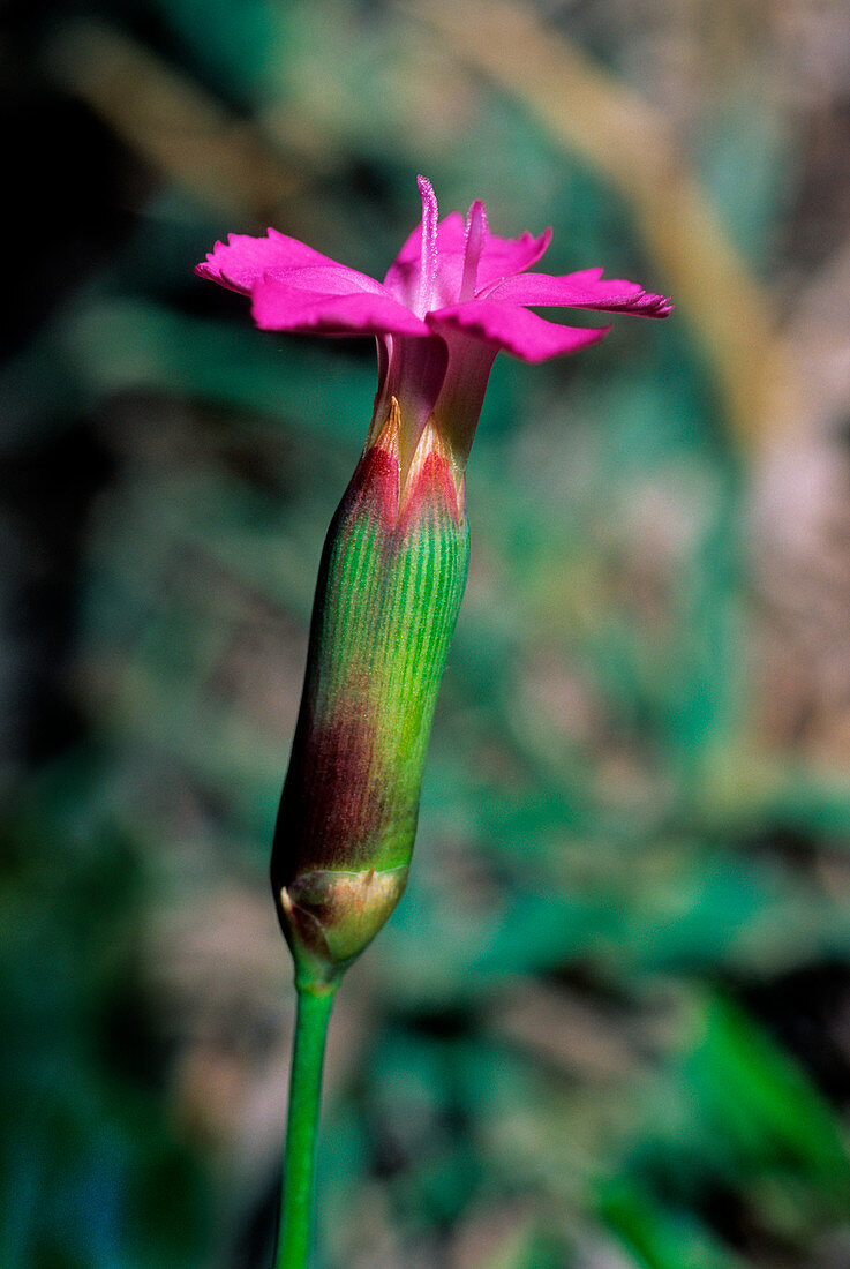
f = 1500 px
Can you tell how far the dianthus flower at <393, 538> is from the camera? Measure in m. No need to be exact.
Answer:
Around 0.05 m
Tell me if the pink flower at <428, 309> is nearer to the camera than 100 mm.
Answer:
Yes
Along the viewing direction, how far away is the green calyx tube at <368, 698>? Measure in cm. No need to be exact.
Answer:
Around 5 cm
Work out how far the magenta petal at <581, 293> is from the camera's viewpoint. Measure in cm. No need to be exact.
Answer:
Around 5 cm
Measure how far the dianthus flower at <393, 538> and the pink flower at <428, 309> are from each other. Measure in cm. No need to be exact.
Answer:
Around 1 cm
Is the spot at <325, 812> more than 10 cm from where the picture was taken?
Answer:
No
